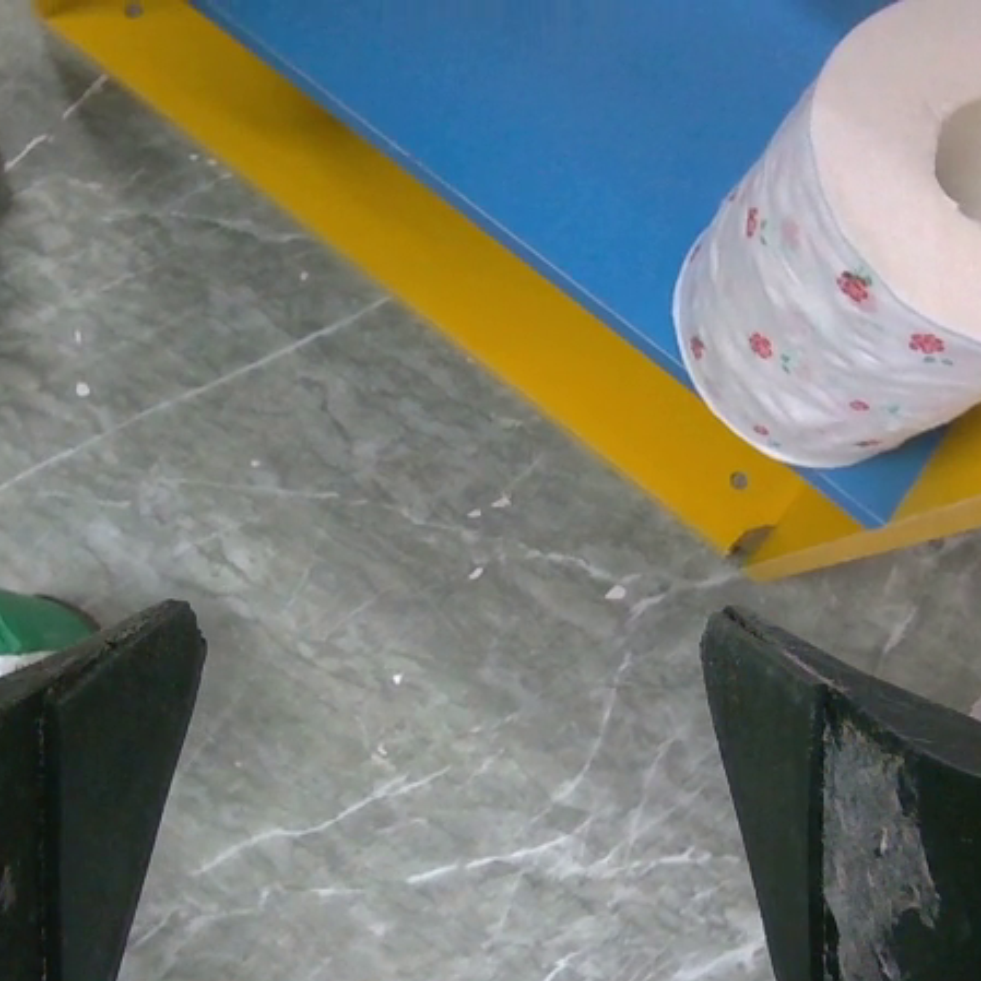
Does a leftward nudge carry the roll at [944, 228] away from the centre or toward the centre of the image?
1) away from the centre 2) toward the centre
2) toward the centre

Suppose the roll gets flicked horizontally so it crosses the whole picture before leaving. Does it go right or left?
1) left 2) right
1) left

